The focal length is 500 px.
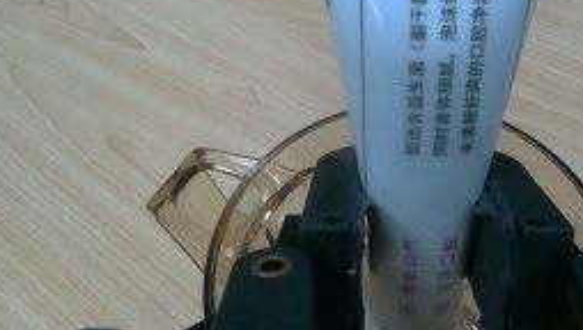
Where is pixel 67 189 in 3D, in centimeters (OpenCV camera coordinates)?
(-10.4, 1.1, 25.2)

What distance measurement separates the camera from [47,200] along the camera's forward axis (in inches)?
9.87

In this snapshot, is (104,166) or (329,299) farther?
(104,166)

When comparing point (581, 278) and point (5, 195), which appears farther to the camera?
point (5, 195)

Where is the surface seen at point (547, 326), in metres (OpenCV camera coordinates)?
(0.040, 0.025, 0.073)

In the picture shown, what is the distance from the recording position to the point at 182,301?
0.694 ft

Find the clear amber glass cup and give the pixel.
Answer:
[223, 237]

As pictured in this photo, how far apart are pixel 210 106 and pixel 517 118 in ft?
0.505

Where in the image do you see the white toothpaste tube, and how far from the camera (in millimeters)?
(430, 65), 67 millimeters

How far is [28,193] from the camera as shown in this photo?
0.837ft

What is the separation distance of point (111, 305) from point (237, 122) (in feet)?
0.329

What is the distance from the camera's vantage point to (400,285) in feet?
0.286

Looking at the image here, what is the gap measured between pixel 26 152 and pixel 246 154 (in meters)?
0.114

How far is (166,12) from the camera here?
12.46 inches

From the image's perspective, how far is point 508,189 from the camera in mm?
81

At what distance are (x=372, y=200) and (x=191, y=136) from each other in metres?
0.184

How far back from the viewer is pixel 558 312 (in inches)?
2.81

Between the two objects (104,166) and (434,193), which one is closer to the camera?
(434,193)

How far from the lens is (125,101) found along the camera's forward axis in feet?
0.913
